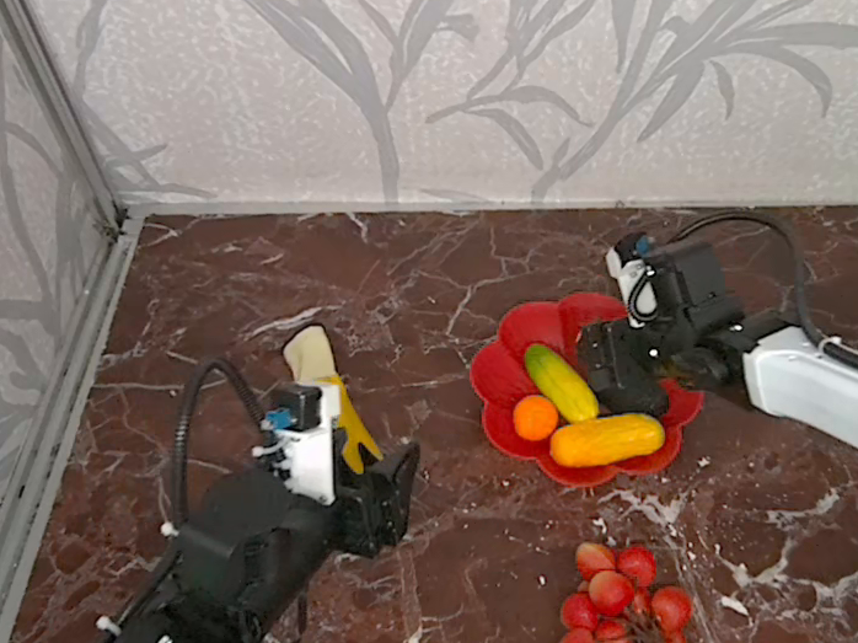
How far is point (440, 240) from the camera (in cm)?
121.2
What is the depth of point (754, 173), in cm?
124.9
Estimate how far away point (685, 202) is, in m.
1.263
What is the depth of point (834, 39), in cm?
108.4
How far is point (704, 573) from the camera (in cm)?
91.7
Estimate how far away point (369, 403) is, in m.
1.045
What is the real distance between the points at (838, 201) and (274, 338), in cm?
78.2
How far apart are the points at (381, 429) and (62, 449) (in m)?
0.362
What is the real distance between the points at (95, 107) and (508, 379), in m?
0.619
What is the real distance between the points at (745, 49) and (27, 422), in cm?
96.8
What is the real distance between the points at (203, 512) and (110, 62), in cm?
71.0
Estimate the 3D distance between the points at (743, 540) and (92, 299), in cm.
86.3
